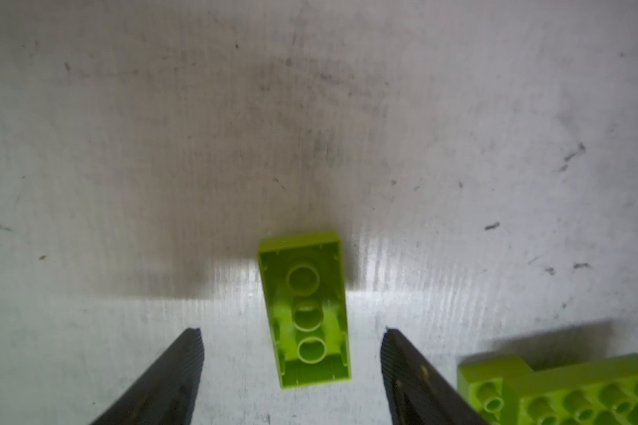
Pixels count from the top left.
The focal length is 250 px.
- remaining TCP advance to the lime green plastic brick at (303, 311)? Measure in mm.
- Roughly 9 mm
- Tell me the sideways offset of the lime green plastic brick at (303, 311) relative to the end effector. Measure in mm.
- Right 5 mm
